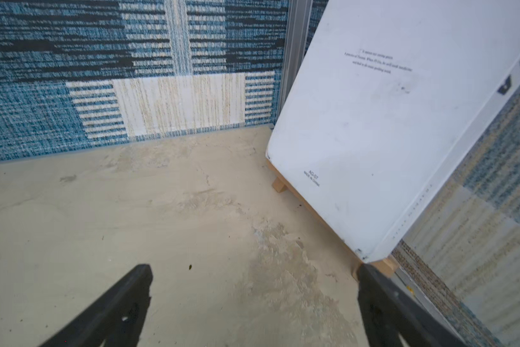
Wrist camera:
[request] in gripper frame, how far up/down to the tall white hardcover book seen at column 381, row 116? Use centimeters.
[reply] up: 3.4
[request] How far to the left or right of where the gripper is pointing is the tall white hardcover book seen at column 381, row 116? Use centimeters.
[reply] right: 10.9
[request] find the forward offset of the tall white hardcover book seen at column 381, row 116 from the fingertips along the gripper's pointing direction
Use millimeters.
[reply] 119
